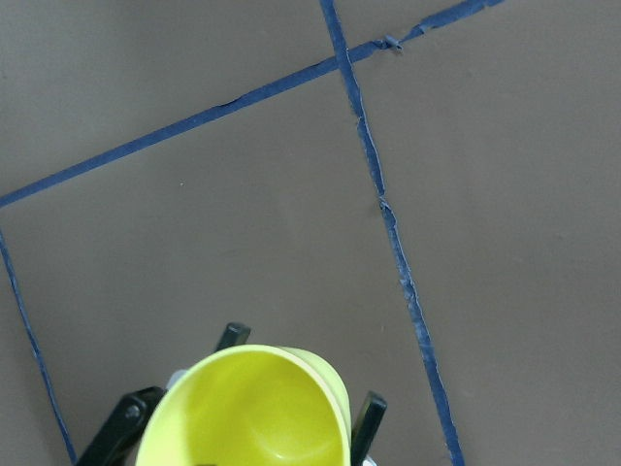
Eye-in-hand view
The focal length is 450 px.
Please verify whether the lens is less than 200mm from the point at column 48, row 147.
nope
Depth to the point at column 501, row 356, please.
327mm
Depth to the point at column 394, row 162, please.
330mm
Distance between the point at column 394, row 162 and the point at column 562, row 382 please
196mm
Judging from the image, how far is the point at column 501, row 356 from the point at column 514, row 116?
171mm
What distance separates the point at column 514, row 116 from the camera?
301mm
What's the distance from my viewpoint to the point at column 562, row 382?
316mm
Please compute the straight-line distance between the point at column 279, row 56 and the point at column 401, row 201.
145mm
